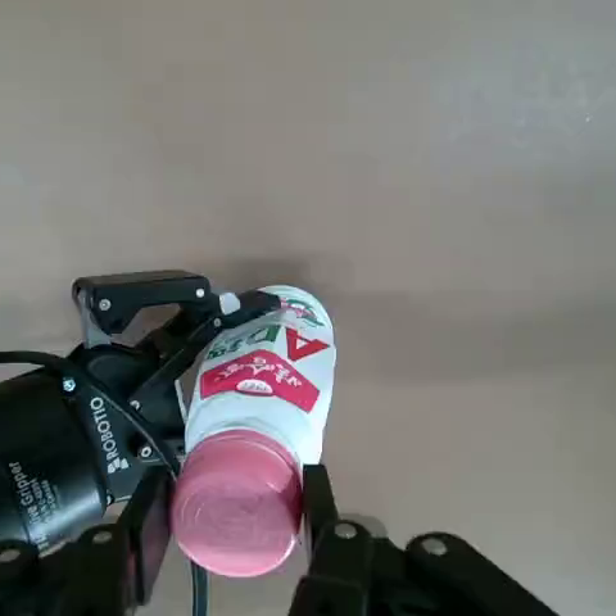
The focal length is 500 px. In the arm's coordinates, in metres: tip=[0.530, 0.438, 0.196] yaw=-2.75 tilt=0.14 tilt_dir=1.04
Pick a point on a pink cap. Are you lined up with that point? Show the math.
Pink cap: pixel (238, 493)
Spot straight below the gripper: (240, 484)
Gap right in the picture: about 0.001 m
Gap up in the picture: about 0.005 m
Picture right, in the arm's axes = (cos(yaw), sin(yaw)) = (cos(-2.75), sin(-2.75)) = (-0.924, -0.382)
Picture up, in the arm's axes = (-sin(yaw), cos(yaw)) = (0.382, -0.924)
Move = gap right * picture right + gap up * picture up = 0.001 * (-0.924, -0.382) + 0.005 * (0.382, -0.924) = (0.001, -0.005) m
Target = tip + move = (0.530, 0.438) + (0.001, -0.005) = (0.531, 0.433) m
Distance to move = sqrt(0.001^2 + (-0.005)^2) = 0.005 m
Lined up (within 0.02 m)? 0.005 < 0.02, so yes
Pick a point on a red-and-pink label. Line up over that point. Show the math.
Red-and-pink label: pixel (261, 372)
Spot straight below the gripper: (240, 484)
Gap right in the picture: about 0.001 m
Gap up in the picture: about 0.024 m
Picture right, in the arm's axes = (cos(yaw), sin(yaw)) = (cos(-2.75), sin(-2.75)) = (-0.924, -0.382)
Picture up, in the arm's axes = (-sin(yaw), cos(yaw)) = (0.382, -0.924)
Move = gap right * picture right + gap up * picture up = 0.001 * (-0.924, -0.382) + 0.024 * (0.382, -0.924) = (0.008, -0.023) m
Target = tip + move = (0.530, 0.438) + (0.008, -0.023) = (0.538, 0.415) m
Distance to move = sqrt(0.008^2 + (-0.023)^2) = 0.024 m
Lined up before moving (within 0.02 m)? 0.024 >= 0.02, so no
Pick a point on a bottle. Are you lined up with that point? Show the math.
Bottle: pixel (261, 401)
Spot straight below the gripper: (240, 484)
Gap right in the picture: about 0.004 m
Gap up in the picture: about 0.019 m
Picture right, in the arm's axes = (cos(yaw), sin(yaw)) = (cos(-2.75), sin(-2.75)) = (-0.924, -0.382)
Picture up, in the arm's axes = (-sin(yaw), cos(yaw)) = (0.382, -0.924)
Move = gap right * picture right + gap up * picture up = 0.004 * (-0.924, -0.382) + 0.019 * (0.382, -0.924) = (0.004, -0.019) m
Target = tip + move = (0.530, 0.438) + (0.004, -0.019) = (0.534, 0.419) m
Distance to move = sqrt(0.004^2 + (-0.019)^2) = 0.019 m
Lined up (within 0.02 m)? 0.019 < 0.02, so yes
